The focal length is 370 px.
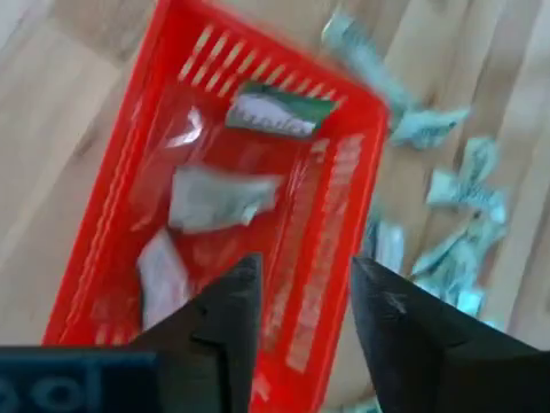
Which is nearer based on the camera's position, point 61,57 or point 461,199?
point 61,57

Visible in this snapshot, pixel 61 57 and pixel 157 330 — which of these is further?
pixel 61 57

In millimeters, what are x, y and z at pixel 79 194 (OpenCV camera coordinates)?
(-90, -6, 172)

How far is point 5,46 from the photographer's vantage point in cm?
15.9

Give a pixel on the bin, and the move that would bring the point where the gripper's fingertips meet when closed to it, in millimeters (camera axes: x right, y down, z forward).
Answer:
(301, 244), offset (4, 1, 97)

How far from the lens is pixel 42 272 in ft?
0.541

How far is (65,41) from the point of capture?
0.170m

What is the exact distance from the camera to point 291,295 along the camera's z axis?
0.197 m

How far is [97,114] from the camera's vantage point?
17.6 cm

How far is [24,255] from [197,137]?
95 millimetres

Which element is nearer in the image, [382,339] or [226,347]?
[226,347]

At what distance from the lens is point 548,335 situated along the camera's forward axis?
0.344 meters

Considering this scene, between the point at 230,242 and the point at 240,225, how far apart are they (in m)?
0.011

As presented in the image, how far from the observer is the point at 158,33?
0.135 metres

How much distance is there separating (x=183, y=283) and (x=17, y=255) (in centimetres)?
7.2

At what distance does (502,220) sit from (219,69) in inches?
9.78

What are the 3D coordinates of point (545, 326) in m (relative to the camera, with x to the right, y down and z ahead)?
(0.255, 0.113, 0.342)

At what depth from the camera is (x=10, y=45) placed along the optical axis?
160 millimetres
